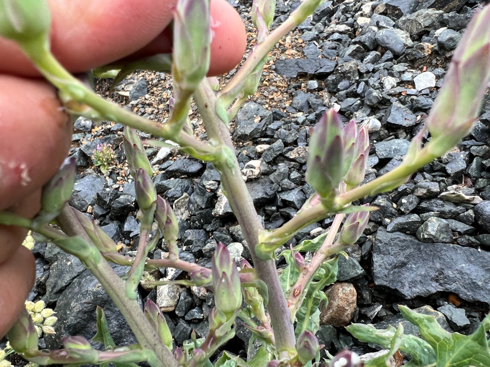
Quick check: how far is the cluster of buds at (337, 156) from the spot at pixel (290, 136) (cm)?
27.7
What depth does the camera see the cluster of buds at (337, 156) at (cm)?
17.1
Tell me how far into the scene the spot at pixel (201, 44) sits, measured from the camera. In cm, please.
15.7
